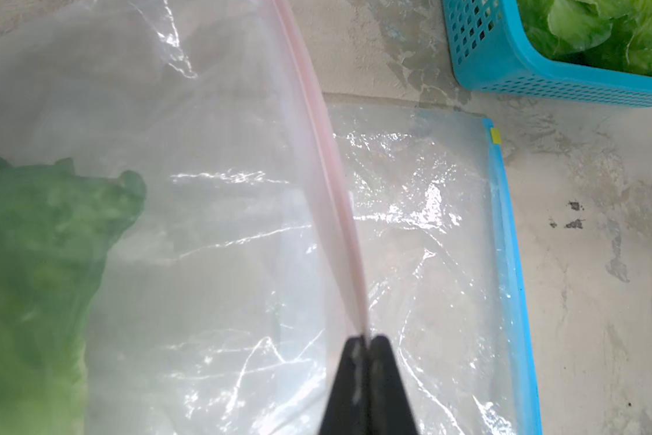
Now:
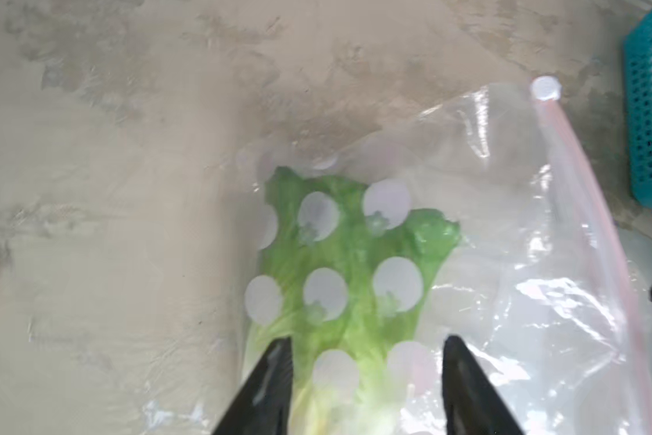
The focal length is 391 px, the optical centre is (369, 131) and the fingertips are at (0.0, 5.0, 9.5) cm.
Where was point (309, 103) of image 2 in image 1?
out of view
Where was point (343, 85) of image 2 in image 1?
[11, 11]
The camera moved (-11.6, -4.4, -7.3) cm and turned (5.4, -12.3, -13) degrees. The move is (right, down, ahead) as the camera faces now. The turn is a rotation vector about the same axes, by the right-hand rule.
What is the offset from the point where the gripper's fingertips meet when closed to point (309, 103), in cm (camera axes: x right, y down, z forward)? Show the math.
In image 1: out of view, so can't triangulate
Depth by eye ≈ 33.3 cm
Right of the camera = (x - centre x) * depth / focal length = (309 - 369) * 33.3 / 391 = -5.1 cm
Down from the camera = (y - centre y) * depth / focal length = (103 - 131) * 33.3 / 391 = -2.4 cm
Offset = (right, down, depth) - fingertips = (-5.1, -2.4, 33.3) - (0.0, 5.0, 9.5) = (-5.1, -7.4, 23.8) cm
Between the fingers? no
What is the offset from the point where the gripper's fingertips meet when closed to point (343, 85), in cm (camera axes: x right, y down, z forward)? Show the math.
In image 1: (11, 11)
Lens distortion: small
Without the rotation = (11, 11) rotated by (-5.4, 12.3, 13) degrees = (173, 8)
Parallax in x = 173 - 343 = -170 px
Pixels from centre = 173 - 369 = -196 px
Depth = (focal length * move right - pixels from centre * move ahead) / parallax = (391 * (-11.6) - (-196) * (-7.3)) / (-170) = (-4535.6 - 1430.8) / (-170) = -5966.4 / (-170) = 35.1 cm
Right of the camera ≈ -2.3 cm
Down from the camera ≈ -3.9 cm
Offset = (right, down, depth) - fingertips = (-2.3, -3.9, 35.1) - (0.0, 5.0, 9.5) = (-2.3, -8.9, 25.6) cm
Between the fingers? no
